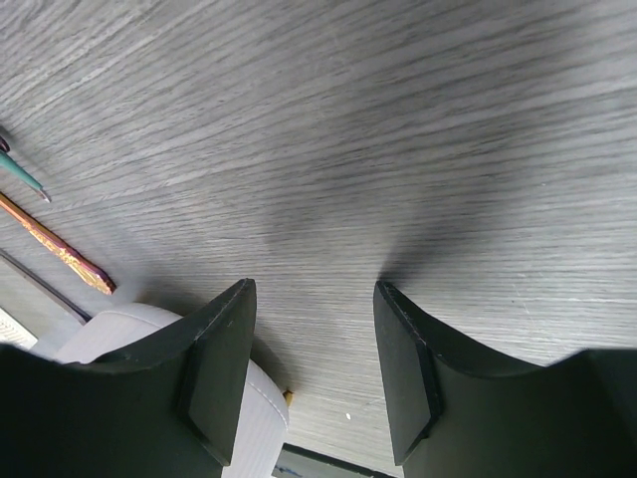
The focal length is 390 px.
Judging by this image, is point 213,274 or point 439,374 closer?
point 439,374

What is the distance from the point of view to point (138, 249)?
211 millimetres

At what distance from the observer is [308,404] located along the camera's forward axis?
271mm

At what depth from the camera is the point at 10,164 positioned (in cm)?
18.5

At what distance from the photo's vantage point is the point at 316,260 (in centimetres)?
15.5

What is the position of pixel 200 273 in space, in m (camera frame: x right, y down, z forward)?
(-0.062, 0.018, 0.201)

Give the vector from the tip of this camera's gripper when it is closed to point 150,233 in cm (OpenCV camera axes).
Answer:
(-8.2, -2.1, 4.4)

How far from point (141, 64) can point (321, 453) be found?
0.34 meters

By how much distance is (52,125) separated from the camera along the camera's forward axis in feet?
0.54

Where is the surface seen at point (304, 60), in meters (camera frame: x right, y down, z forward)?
(-0.004, -0.046, 0.100)

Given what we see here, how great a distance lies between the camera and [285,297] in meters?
0.18

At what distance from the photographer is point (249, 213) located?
0.498ft

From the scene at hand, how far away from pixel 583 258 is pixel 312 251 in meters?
0.09

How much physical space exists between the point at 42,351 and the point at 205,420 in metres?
0.62

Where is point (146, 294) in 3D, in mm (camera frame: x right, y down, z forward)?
(-112, 36, 250)

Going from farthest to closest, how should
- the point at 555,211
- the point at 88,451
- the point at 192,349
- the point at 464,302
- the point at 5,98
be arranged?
1. the point at 5,98
2. the point at 464,302
3. the point at 555,211
4. the point at 192,349
5. the point at 88,451

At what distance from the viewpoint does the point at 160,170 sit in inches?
6.10

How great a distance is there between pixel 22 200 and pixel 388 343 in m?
0.23

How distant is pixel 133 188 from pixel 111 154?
17 millimetres

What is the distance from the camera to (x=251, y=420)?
0.20m

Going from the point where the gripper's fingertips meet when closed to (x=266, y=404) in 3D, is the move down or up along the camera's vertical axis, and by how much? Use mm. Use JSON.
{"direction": "down", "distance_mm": 74}

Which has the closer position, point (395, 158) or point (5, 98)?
point (395, 158)

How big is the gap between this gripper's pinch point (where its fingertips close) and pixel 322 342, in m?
0.06

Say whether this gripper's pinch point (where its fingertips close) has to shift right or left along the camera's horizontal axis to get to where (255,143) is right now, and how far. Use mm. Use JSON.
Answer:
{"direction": "left", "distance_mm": 18}

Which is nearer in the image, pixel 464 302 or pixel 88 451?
pixel 88 451

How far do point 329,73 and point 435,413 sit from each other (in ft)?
0.27

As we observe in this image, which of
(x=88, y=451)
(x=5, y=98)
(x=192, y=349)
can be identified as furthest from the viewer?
(x=5, y=98)
